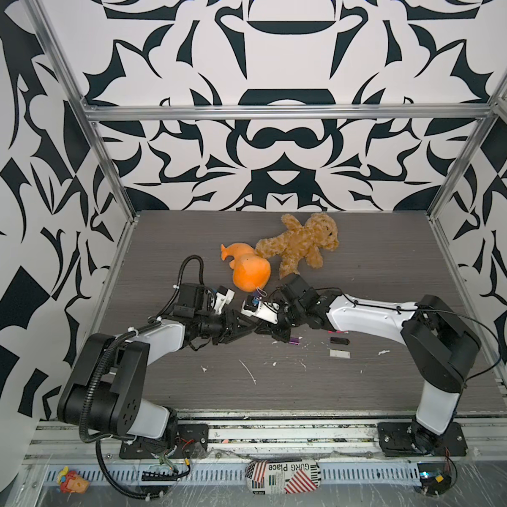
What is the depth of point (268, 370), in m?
0.865
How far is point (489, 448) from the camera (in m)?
0.755
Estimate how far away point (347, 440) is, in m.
0.765
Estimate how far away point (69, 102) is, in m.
0.901
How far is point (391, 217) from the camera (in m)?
1.260
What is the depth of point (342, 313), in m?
0.624
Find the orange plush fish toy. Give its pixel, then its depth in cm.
(252, 271), 96.2 cm
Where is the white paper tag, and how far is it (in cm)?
(347, 354), 88.5 cm
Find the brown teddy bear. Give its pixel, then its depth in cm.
(307, 239), 106.1 cm
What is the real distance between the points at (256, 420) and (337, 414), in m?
0.208
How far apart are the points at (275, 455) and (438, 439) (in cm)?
35.3
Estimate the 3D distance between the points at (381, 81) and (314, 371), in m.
0.818
